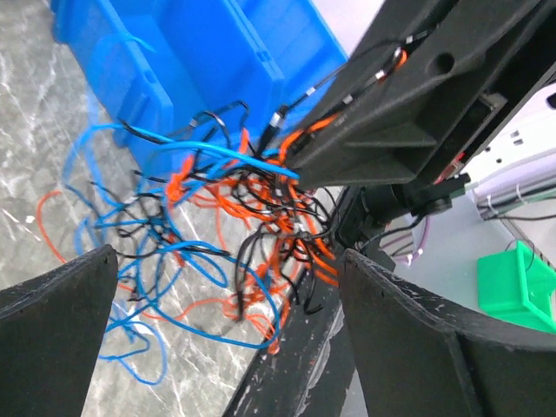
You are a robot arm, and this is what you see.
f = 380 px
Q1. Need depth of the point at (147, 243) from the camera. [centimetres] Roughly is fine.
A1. 37 cm

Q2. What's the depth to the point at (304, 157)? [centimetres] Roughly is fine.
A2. 16 cm

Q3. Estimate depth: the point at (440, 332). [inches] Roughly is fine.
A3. 3 in

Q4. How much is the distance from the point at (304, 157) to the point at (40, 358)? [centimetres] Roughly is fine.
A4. 11 cm

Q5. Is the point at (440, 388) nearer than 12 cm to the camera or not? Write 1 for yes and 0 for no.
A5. 1

